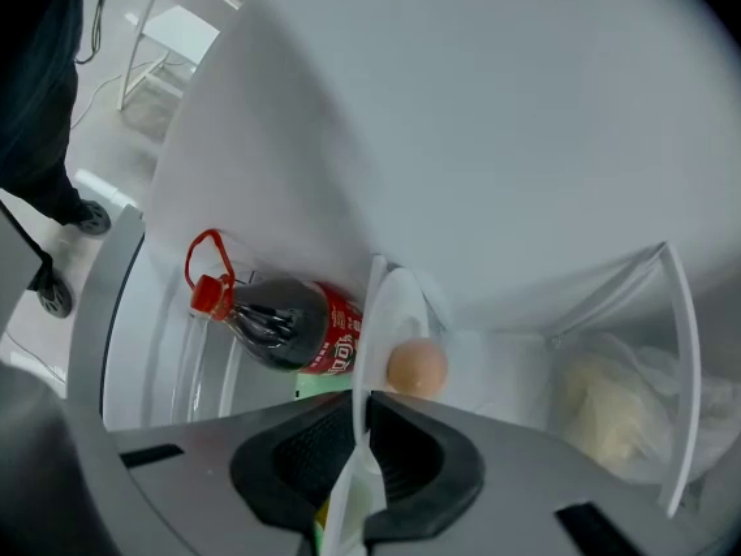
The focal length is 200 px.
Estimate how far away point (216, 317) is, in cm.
13.7
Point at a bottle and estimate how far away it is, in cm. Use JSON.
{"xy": [289, 323], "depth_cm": 16.7}
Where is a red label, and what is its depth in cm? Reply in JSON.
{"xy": [336, 356], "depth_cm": 20.3}
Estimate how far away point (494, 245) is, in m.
0.107
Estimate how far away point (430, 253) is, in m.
0.131
